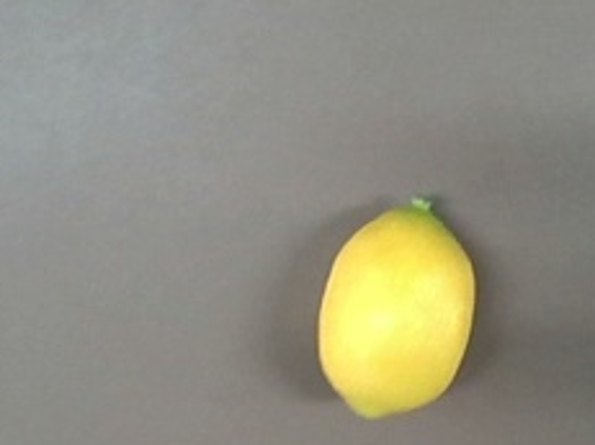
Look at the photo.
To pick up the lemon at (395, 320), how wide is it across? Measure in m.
0.06 m wide.

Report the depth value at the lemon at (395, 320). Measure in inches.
Roughly 16 in.

